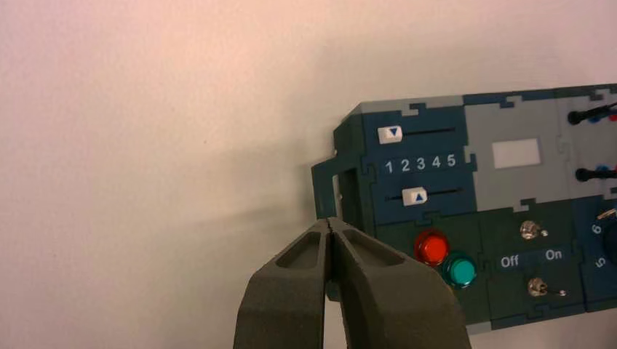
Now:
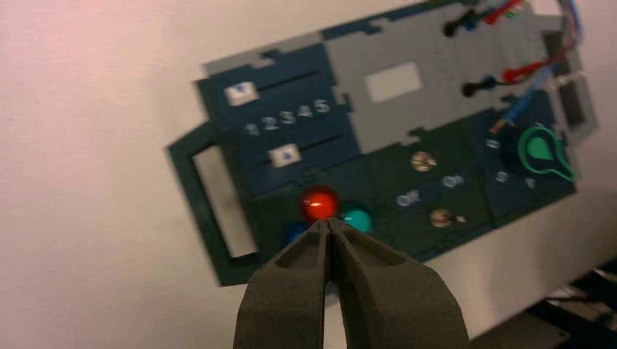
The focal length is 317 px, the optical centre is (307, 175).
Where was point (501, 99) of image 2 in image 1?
[611, 190]
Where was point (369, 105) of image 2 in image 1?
[491, 168]
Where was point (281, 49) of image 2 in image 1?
[428, 104]
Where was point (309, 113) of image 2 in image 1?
[438, 163]
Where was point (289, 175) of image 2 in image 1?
[412, 214]
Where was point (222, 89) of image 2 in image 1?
[375, 127]
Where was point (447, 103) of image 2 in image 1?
[560, 182]
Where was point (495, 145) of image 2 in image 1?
[597, 230]
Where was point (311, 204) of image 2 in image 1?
[426, 245]
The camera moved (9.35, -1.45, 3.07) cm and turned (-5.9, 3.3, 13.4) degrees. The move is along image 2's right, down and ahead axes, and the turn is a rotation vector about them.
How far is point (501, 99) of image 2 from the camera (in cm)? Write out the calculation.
In image 1: (611, 190)
Lens distortion: small
With the camera's turn undone = (611, 190) rotated by (5.9, -3.3, -13.4) degrees = (573, 92)
Parallax in x = 573 − 501 = 72 px
Pixels from centre = 573 − 307 = 266 px
Depth = (focal length × move right − pixels from centre × move ahead) / parallax = (317 × 9.35 − 266 × 3.07) / 72 = (2963.95 − 816.62) / 72 = 2147.33 / 72 = 29.8 cm
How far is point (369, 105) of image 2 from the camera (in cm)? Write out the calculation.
In image 1: (491, 168)
Lens distortion: small
With the camera's turn undone = (491, 168) rotated by (5.9, -3.3, -13.4) degrees = (460, 96)
Parallax in x = 460 − 369 = 91 px
Pixels from centre = 460 − 307 = 153 px
Depth = (focal length × move right − pixels from centre × move ahead) / parallax = (317 × 9.35 − 153 × 3.07) / 91 = (2963.95 − 469.71) / 91 = 2494.24 / 91 = 27.4 cm
